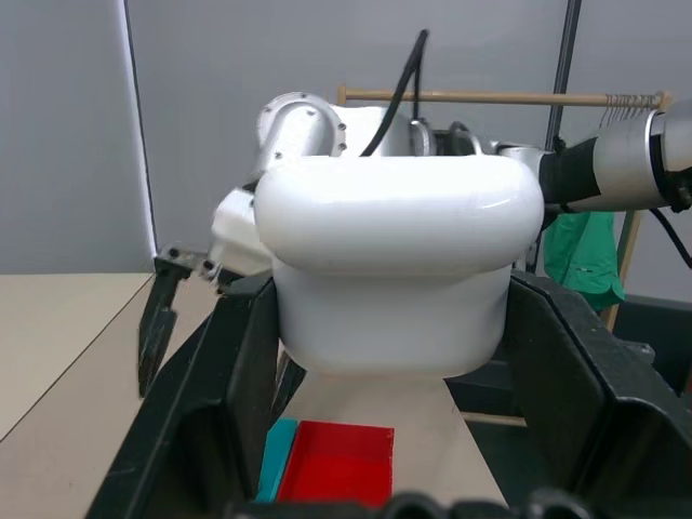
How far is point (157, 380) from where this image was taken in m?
0.07

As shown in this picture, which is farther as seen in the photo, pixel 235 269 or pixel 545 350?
pixel 235 269

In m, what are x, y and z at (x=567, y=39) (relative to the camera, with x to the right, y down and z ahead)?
(0.610, -0.615, 1.164)

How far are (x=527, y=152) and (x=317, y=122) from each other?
0.18 m

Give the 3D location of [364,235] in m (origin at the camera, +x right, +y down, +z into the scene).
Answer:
(0.003, -0.005, 0.074)

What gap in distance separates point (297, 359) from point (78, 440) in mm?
325

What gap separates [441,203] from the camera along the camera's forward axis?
2.88 inches

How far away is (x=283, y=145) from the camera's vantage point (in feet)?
0.94

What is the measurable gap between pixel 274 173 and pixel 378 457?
0.28 metres

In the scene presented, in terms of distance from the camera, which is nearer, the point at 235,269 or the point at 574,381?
the point at 574,381

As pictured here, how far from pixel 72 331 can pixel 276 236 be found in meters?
0.52

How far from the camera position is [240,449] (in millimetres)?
66

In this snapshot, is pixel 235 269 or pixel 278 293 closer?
pixel 278 293

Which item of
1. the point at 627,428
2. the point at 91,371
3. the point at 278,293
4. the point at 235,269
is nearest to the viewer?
the point at 627,428

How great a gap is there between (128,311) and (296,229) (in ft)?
1.78

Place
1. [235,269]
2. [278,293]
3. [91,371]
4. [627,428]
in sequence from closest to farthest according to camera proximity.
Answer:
[627,428], [278,293], [235,269], [91,371]

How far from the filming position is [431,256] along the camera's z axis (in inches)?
2.98

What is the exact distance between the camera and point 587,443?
0.06 metres

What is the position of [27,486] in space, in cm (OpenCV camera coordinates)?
(-21.7, 15.3, 28.7)

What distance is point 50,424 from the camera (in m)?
0.34

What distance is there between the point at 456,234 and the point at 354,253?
0.059ft

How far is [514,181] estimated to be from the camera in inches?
2.91

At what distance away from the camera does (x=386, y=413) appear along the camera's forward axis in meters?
0.36
